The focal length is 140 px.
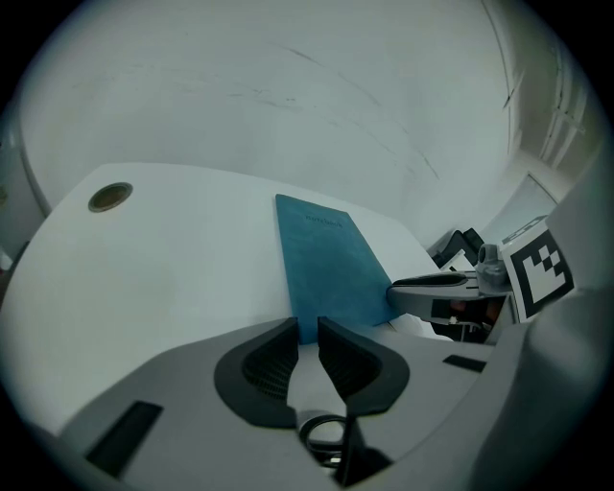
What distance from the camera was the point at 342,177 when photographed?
526 mm

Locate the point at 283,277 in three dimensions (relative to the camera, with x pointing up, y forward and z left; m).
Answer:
(-0.033, 0.144, 0.023)

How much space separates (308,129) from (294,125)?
0.046 metres

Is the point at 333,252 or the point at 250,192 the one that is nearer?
the point at 333,252

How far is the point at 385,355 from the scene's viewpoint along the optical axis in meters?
0.053

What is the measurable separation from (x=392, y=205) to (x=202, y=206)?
2.807 feet

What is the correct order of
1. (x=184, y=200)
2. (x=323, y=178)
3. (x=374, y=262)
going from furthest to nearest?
(x=323, y=178), (x=374, y=262), (x=184, y=200)

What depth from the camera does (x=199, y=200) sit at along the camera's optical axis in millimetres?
162

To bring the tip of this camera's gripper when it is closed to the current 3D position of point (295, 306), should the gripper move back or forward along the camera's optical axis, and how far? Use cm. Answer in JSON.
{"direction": "forward", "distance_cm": 1.9}

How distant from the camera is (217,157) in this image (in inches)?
13.71

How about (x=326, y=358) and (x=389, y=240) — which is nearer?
(x=326, y=358)

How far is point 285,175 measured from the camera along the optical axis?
1.507 ft

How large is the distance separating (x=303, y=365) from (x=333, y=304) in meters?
0.065

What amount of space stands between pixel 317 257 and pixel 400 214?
885 millimetres

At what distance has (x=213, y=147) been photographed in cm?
32.4

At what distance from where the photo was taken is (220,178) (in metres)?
0.214

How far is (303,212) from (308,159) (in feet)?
1.065

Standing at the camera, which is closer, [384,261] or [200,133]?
[384,261]

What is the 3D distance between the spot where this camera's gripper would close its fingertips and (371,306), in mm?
83

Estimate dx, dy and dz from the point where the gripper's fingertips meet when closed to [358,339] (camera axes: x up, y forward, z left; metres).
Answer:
(0.000, -0.040, -0.021)

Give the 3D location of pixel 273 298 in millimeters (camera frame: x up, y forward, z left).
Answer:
(-48, 124, 29)

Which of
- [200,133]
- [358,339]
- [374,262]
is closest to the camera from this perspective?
[358,339]

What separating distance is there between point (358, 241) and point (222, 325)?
0.215 meters

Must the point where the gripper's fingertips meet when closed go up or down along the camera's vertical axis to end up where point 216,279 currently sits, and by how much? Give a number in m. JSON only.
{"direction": "up", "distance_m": 0.024}

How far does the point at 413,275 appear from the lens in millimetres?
274

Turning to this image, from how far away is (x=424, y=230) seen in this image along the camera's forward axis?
42.59 inches

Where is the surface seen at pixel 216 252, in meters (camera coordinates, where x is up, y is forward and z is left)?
(-0.007, 0.129, 0.088)
